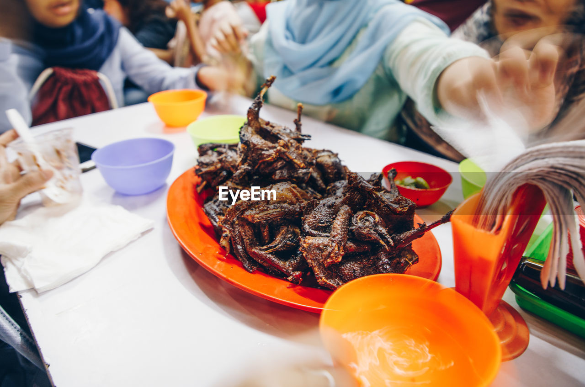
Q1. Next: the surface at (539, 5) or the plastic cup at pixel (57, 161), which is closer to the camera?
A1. Going with the surface at (539, 5).

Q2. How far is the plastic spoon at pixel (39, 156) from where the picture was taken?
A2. Looks like 453 mm.

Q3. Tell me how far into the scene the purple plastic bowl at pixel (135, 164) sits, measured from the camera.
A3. Maybe 539 mm.

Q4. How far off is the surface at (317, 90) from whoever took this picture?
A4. Approximately 771 mm.

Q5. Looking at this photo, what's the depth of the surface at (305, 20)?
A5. Depth: 771 mm.

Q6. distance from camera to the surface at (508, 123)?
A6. Around 222 mm.

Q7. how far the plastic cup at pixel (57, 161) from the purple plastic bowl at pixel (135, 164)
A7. About 103 mm.

